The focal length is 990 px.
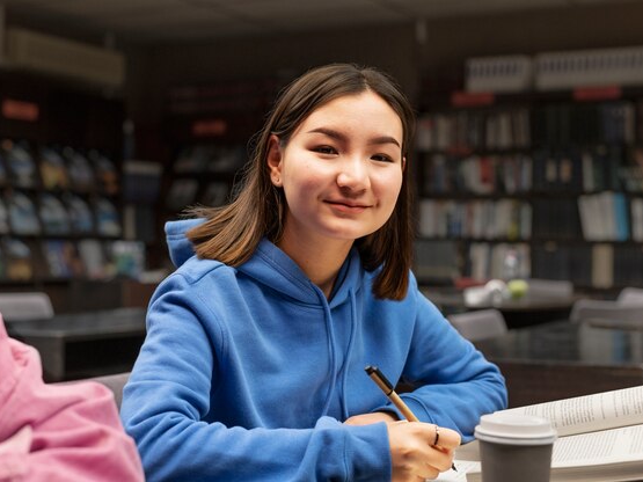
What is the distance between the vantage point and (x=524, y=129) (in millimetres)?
7567

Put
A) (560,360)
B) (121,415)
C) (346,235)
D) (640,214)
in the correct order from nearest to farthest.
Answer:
(121,415)
(346,235)
(560,360)
(640,214)

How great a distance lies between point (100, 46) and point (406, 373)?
26.1ft

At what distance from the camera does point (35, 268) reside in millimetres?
7907

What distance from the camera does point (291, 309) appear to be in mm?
1359

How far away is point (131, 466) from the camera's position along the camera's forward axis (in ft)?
2.54

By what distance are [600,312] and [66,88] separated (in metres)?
5.56

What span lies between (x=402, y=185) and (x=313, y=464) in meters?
0.58

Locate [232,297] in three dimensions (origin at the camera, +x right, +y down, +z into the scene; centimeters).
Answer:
(-12, 7, 130)

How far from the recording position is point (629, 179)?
7206mm

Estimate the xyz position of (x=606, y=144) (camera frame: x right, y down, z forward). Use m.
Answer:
(2.09, -0.71, 7.27)

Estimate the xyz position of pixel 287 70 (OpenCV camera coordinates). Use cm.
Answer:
(-30, -154, 891)

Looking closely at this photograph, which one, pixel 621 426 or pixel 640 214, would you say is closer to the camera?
pixel 621 426

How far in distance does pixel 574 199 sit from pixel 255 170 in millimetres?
6335

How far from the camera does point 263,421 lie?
128 cm

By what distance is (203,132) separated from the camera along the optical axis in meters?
9.03

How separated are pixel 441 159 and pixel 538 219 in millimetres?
931

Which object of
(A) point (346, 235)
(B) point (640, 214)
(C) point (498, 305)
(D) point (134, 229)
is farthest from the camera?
(D) point (134, 229)

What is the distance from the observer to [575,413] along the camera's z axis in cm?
130

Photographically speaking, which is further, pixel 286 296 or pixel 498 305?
pixel 498 305

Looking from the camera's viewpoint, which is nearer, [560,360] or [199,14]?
[560,360]

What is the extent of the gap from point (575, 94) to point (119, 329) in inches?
189

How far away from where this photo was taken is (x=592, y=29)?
774 centimetres
